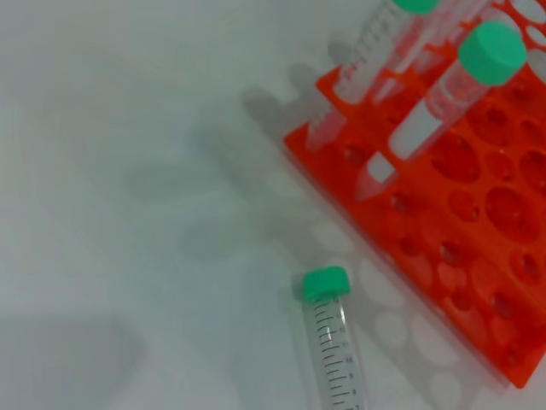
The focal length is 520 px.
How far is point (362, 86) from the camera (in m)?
0.225
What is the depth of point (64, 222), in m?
0.217
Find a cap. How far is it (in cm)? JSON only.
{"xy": [493, 51], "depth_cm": 17.3}
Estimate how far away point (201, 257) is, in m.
0.229
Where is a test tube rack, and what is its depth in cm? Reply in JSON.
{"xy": [459, 219], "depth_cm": 21.5}
